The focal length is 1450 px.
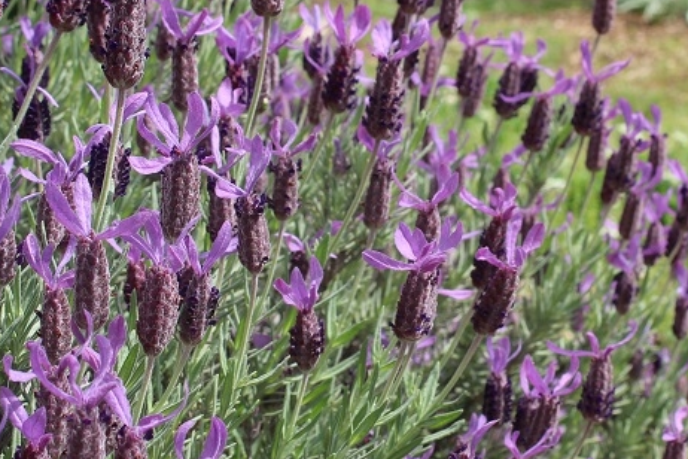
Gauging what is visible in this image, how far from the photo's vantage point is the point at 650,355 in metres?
2.44

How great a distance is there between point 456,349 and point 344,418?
21.5 inches

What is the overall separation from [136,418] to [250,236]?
9.7 inches

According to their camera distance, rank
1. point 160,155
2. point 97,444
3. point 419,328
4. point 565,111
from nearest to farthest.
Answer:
point 97,444, point 419,328, point 160,155, point 565,111

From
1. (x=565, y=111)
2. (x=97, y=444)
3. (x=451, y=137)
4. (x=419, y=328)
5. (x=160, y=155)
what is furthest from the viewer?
(x=565, y=111)

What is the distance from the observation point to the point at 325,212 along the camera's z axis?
2.18m

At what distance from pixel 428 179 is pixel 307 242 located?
35cm

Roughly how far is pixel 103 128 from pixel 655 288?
1.81m

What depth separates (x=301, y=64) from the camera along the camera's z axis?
8.81 ft

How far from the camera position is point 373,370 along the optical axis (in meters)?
1.70

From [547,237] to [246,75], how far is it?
0.66 m

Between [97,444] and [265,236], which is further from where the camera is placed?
[265,236]

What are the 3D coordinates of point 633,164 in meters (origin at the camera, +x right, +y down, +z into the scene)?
(0.47, -0.11, 2.33)

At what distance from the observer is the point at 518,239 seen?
208cm

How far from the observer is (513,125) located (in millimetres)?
4085

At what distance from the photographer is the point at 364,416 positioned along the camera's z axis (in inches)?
66.1

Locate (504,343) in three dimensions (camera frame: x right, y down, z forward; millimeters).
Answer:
(208, 148, 1876)

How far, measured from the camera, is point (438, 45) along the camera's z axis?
2434 mm

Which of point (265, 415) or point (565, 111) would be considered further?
point (565, 111)

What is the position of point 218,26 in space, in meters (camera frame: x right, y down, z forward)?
(-0.15, -0.25, 1.80)

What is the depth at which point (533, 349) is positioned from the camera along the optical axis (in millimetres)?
2286

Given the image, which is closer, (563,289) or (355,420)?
(355,420)

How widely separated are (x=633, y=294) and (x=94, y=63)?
0.91 metres
